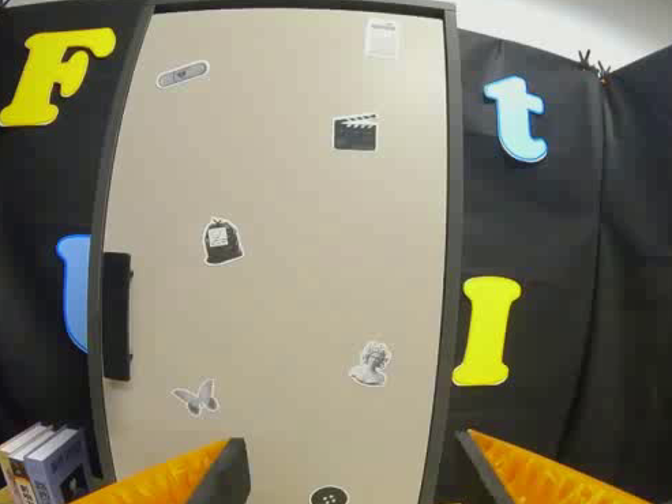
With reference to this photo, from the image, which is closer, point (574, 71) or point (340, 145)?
point (340, 145)

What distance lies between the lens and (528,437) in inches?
40.52

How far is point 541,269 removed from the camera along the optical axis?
44.14 inches

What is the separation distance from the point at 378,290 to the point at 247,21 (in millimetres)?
398

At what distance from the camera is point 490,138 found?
1.105 meters

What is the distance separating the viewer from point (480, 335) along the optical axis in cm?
107.9

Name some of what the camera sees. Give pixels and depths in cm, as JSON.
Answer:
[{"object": "shoe cabinet", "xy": [286, 290], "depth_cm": 46.0}]

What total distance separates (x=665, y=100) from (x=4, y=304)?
1.651 m

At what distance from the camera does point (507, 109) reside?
1105 mm

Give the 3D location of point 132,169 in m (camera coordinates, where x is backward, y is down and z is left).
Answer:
(-0.456, -0.105, 0.227)

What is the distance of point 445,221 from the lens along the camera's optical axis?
466mm

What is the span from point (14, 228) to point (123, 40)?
58.7 cm

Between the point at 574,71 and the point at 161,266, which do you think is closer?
the point at 161,266

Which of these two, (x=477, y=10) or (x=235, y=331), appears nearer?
(x=235, y=331)

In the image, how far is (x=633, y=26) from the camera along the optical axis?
1243mm

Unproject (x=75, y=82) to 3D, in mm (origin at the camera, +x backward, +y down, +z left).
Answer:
(-887, -474, 641)

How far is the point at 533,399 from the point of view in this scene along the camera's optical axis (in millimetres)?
1055

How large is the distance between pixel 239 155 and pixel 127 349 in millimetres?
272
